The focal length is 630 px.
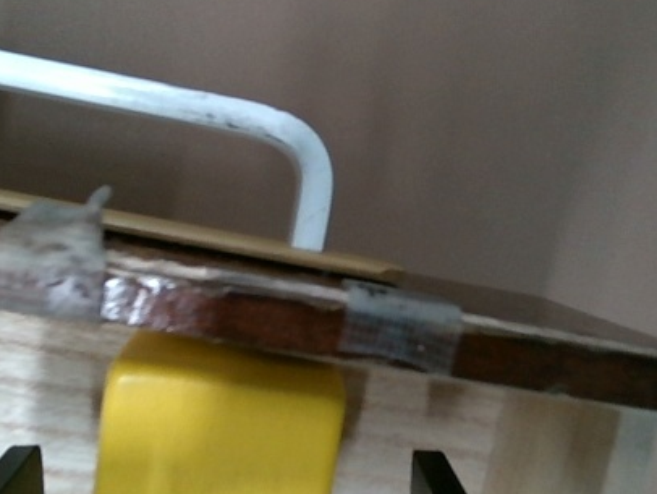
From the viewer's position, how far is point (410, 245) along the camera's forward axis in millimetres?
295

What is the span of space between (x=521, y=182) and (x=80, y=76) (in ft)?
0.72

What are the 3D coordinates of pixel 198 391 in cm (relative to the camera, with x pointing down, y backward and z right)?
(2.9, -12.7, -2.7)

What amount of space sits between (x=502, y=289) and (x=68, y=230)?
23.6 cm

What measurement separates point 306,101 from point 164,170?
2.79 inches

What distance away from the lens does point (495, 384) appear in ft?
0.37

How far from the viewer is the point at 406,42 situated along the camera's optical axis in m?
0.28

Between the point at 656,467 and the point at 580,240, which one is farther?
the point at 656,467

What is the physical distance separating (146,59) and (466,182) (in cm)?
15.5

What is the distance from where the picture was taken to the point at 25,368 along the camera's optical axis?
16.9cm

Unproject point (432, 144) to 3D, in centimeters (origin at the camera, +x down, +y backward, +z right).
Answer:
(-4.7, -28.9, 4.7)

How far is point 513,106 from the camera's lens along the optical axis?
292 millimetres

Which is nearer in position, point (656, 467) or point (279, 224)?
point (279, 224)

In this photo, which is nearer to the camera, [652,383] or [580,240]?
[652,383]

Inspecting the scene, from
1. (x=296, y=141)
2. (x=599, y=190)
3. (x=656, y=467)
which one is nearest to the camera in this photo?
(x=296, y=141)

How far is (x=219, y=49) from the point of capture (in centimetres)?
27.0

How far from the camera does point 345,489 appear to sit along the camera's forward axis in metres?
0.19

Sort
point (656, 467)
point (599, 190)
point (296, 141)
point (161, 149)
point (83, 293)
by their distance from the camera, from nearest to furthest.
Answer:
point (83, 293) < point (296, 141) < point (161, 149) < point (599, 190) < point (656, 467)

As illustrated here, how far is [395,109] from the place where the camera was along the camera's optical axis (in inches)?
11.21

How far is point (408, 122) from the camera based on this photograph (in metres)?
0.29

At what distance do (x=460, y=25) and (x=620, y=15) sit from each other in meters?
0.07

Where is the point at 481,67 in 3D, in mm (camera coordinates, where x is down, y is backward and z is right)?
(-81, -287, 68)

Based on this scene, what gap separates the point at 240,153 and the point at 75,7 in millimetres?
95
